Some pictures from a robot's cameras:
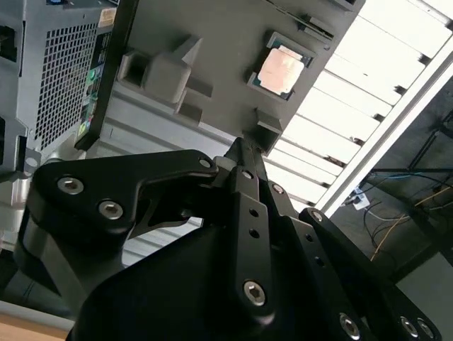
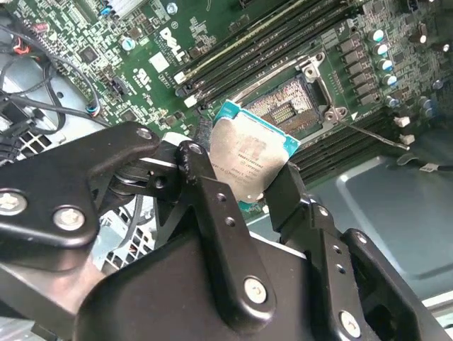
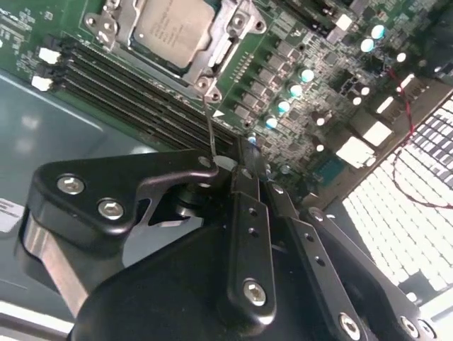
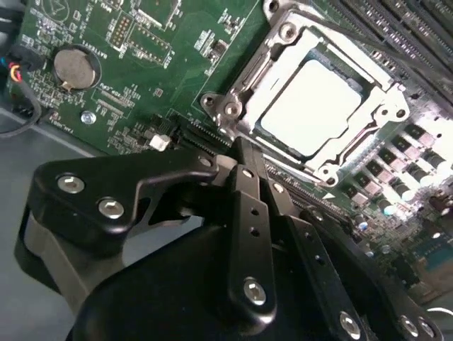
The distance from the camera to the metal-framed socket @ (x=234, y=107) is 0.152 m.
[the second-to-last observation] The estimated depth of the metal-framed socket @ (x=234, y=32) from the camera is 0.183 m.
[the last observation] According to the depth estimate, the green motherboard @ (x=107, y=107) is 0.158 m from the camera.
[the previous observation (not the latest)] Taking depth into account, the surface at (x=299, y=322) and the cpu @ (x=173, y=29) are 0.176 m apart.
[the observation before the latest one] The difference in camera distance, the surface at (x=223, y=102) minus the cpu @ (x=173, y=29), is 0.031 m.
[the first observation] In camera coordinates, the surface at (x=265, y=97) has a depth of 0.349 m.
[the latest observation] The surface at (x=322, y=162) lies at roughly 0.171 m from the camera.
